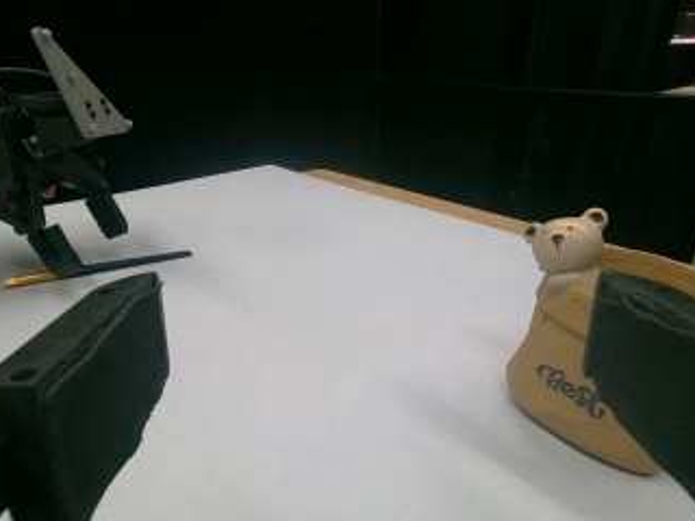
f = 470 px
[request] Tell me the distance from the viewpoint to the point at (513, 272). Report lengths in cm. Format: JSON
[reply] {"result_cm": 40.1}
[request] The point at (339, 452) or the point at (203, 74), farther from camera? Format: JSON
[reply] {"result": "point at (203, 74)"}
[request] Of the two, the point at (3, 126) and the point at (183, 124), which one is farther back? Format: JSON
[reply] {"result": "point at (183, 124)"}
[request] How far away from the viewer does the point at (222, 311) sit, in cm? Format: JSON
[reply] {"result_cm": 33.3}
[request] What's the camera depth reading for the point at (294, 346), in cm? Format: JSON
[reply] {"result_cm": 29.6}
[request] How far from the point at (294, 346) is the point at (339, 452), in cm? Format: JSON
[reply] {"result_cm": 9.0}
